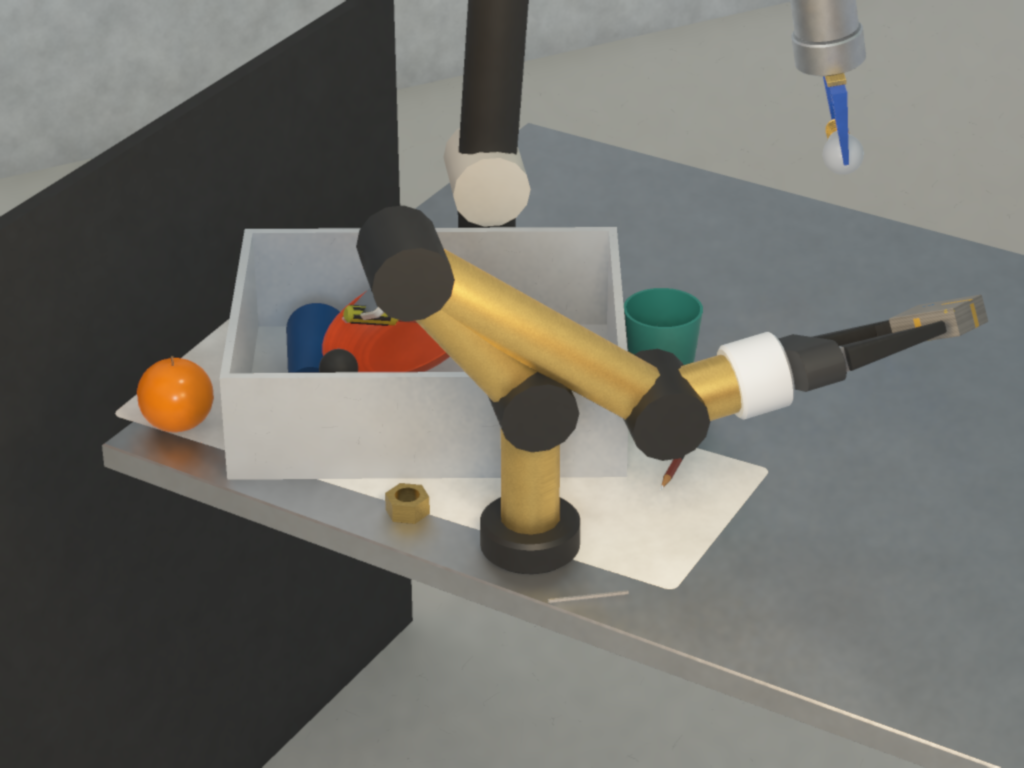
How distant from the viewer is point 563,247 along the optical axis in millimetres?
2725

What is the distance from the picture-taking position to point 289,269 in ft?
8.98

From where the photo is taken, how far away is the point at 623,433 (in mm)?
2506

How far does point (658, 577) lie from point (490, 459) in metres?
0.23

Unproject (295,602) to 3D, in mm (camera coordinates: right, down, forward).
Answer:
(-295, 298, 3450)

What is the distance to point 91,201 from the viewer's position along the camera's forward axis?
2.80 m

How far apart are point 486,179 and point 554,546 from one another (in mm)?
527

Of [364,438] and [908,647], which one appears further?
[364,438]

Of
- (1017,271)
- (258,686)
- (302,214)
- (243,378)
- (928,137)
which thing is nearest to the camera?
(243,378)

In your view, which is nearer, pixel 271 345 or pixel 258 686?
pixel 271 345

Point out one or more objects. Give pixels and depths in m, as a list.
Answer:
- nut [407,503]: 2.461 m
- bulb [836,154]: 2.805 m

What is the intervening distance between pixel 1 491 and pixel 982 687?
1.14 meters

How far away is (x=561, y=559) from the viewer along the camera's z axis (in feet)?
7.86

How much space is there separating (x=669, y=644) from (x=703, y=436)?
19.4 centimetres

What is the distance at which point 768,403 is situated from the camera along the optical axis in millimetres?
2348

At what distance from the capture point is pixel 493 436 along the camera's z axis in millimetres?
2506

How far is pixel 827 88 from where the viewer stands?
2845 millimetres

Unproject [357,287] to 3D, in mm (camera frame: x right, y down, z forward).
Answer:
(-168, -105, 2750)
